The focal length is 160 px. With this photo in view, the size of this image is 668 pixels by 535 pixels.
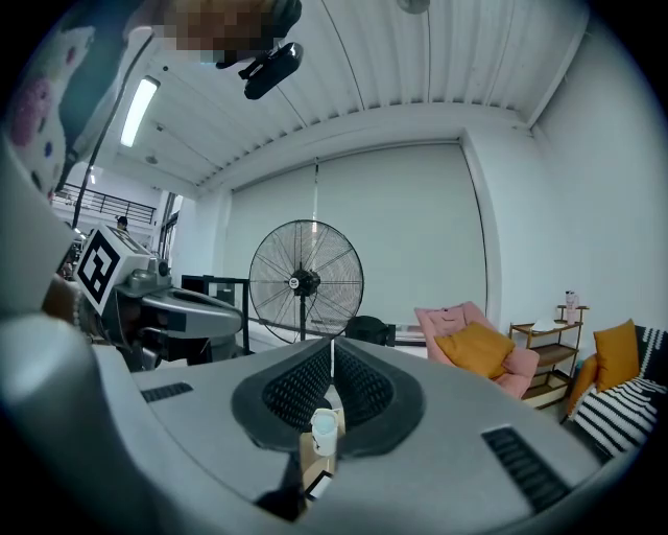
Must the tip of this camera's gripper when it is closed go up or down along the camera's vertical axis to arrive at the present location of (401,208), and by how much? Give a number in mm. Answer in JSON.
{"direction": "up", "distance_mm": 601}

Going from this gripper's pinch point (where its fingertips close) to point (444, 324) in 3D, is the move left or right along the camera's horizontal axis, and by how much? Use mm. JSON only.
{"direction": "right", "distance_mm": 770}

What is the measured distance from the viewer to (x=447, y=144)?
130.7 cm

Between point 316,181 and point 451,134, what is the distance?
5.529 feet

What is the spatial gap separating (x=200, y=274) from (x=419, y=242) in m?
3.278

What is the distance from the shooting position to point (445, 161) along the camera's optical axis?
4.319 feet

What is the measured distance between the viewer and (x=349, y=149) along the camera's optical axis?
1.700m

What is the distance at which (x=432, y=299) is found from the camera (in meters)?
1.300

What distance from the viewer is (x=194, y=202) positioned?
2.686 metres

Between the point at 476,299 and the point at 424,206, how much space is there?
3.319 feet

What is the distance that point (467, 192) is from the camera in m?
1.230

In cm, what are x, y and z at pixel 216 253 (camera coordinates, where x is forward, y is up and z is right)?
(223.1, 16.6, -193.7)

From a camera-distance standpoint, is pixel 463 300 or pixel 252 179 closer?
pixel 463 300

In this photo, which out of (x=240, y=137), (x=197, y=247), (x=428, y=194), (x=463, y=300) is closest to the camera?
(x=463, y=300)

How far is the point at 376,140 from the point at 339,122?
472 mm

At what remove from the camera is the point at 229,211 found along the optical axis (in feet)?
7.943

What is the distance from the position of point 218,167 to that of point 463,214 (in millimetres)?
3630

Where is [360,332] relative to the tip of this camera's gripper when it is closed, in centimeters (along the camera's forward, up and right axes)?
(119.1, -54.8, 22.9)

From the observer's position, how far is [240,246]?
2.212 m

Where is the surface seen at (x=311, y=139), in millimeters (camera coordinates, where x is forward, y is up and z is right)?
(1581, 1468, -278)

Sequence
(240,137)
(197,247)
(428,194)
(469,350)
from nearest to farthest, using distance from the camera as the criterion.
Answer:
(469,350) → (428,194) → (240,137) → (197,247)

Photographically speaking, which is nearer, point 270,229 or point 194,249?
point 270,229

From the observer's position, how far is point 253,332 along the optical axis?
5.732 ft

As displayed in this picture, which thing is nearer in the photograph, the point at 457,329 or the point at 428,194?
the point at 457,329

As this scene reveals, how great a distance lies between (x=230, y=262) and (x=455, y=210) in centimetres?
306.7

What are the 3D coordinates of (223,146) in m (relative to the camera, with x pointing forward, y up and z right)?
(1.737, 1.732, -1.649)

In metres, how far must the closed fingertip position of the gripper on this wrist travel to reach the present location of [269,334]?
1.897
